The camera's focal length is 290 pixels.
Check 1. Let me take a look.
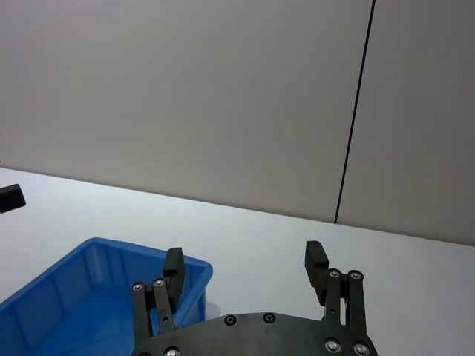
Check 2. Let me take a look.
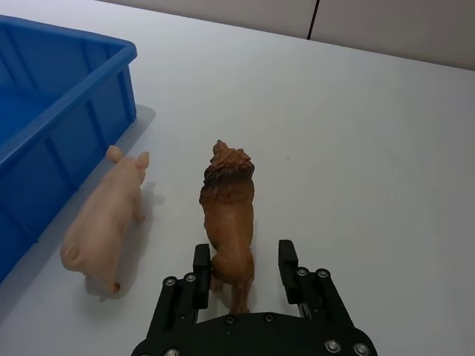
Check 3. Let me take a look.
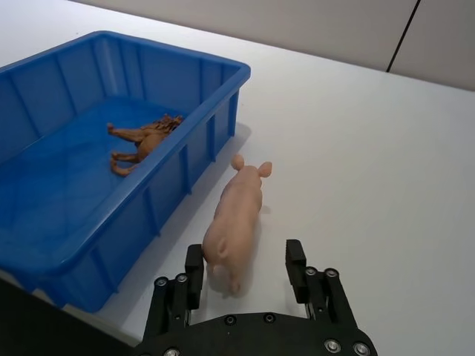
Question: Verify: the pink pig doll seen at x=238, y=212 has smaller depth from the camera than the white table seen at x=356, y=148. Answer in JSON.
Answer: {"value": true}

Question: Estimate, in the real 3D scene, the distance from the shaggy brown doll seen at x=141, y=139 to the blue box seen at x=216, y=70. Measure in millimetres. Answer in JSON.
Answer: {"value_mm": 99}

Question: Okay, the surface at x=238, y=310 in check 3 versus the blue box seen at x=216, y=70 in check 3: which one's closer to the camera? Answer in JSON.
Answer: {"value": "surface at x=238, y=310 in check 3"}

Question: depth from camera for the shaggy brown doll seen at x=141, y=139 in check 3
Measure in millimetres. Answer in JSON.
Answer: {"value_mm": 249}

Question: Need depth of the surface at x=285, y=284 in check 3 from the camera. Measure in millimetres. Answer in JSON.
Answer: {"value_mm": 193}

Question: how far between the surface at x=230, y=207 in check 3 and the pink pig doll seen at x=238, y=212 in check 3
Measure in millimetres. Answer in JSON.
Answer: {"value_mm": 6}

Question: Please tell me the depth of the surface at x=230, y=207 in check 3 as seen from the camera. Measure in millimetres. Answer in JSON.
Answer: {"value_mm": 173}

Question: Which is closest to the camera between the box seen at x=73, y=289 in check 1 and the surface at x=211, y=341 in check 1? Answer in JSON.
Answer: {"value": "surface at x=211, y=341 in check 1"}

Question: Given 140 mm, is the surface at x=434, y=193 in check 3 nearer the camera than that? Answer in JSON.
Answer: {"value": false}

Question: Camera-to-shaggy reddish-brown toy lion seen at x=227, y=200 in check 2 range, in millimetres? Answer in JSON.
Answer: {"value_mm": 168}

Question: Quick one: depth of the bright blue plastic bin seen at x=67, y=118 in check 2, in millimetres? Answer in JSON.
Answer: {"value_mm": 189}

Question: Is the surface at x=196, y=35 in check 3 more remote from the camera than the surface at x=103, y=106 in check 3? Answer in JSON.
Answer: {"value": true}

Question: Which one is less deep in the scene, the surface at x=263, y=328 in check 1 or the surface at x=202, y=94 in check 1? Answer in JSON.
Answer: {"value": "surface at x=263, y=328 in check 1"}

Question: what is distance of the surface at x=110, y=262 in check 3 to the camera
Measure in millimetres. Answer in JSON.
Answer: {"value_mm": 165}

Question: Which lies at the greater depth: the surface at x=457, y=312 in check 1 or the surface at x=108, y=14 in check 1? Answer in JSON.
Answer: {"value": "surface at x=108, y=14 in check 1"}

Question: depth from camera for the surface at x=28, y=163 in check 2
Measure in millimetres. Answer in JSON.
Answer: {"value_mm": 170}

